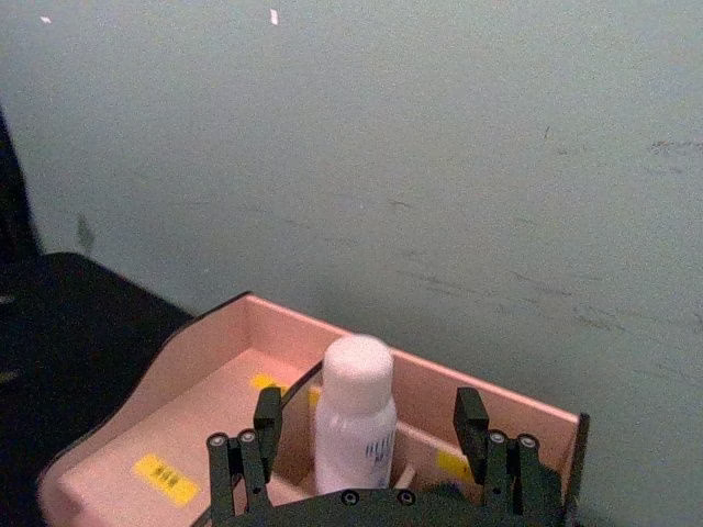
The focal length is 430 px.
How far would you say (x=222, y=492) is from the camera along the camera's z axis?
11.9cm

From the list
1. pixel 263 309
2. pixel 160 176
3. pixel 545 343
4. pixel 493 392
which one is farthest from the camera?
pixel 160 176

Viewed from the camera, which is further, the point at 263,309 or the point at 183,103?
the point at 183,103

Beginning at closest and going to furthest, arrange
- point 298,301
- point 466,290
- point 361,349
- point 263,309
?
point 361,349 < point 466,290 < point 263,309 < point 298,301

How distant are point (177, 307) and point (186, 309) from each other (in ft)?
0.04

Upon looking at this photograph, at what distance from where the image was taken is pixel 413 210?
350 millimetres

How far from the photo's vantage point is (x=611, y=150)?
0.843 feet

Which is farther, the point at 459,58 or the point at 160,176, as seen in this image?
the point at 160,176

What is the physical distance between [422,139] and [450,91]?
0.04m

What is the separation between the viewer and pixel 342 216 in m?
0.40

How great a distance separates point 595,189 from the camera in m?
0.27

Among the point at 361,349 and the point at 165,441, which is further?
the point at 165,441

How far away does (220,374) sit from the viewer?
0.36m

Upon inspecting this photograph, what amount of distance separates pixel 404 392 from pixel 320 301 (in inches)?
6.42

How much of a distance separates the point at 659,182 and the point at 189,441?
1.119 ft

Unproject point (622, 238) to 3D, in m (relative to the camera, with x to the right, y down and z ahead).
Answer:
(0.172, -0.016, 0.270)

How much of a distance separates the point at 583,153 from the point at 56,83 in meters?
0.71

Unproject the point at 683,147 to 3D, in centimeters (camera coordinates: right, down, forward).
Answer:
(18.5, -6.4, 23.7)

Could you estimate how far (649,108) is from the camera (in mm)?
239

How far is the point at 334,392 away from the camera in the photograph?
0.700 ft

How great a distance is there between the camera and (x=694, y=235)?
24.8 centimetres

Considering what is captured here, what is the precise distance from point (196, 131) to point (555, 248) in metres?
0.39

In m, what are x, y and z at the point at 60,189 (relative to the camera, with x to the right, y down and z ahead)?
(-0.502, -0.130, 0.747)
